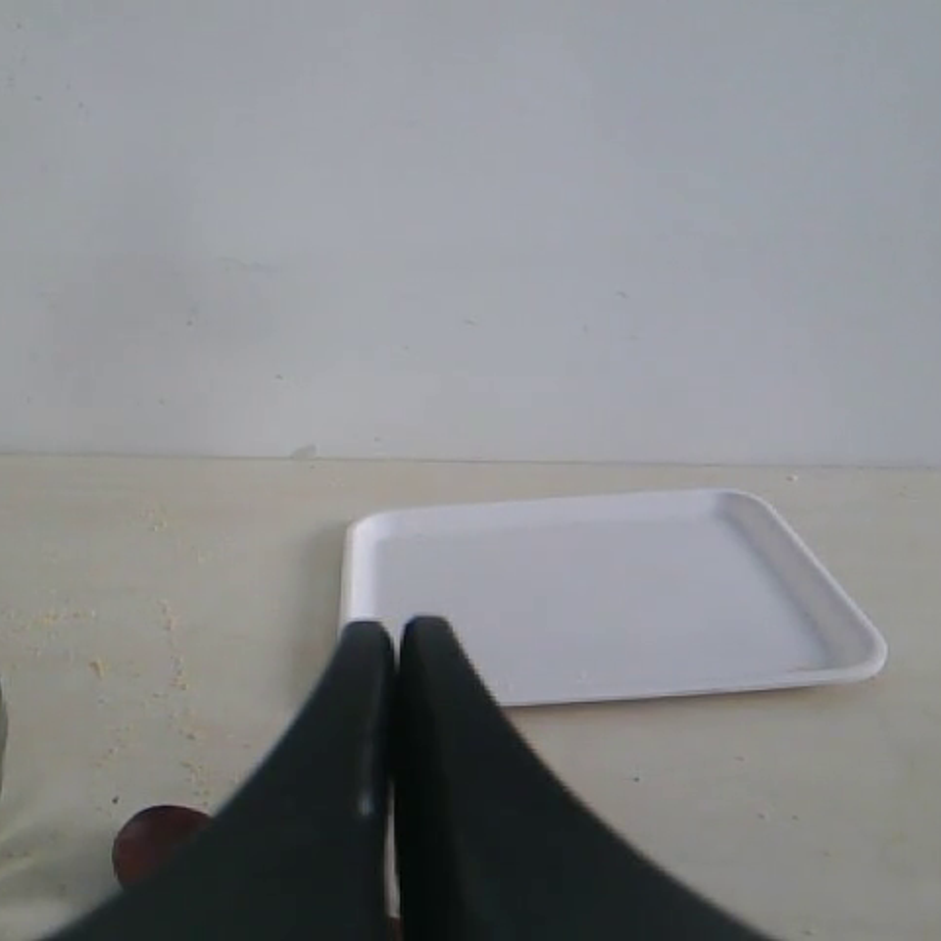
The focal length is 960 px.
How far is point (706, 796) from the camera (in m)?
0.40
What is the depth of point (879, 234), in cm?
59.7
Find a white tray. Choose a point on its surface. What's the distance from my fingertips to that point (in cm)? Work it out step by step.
Where the fingertips would meet: pixel (397, 687), depth ≈ 12.0 cm
White tray: pixel (630, 596), depth ≈ 53.3 cm
Forward = object depth - fingertip depth = 53.3 - 12.0 = 41.3 cm
Right of the fingertips ≈ 12.6 cm
Down from the fingertips ≈ 6.0 cm
Straight-line distance = √(forward² + right² + down²) = √(41.3² + 12.6² + 6.0²) = 43.6 cm
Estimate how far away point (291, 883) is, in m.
0.07
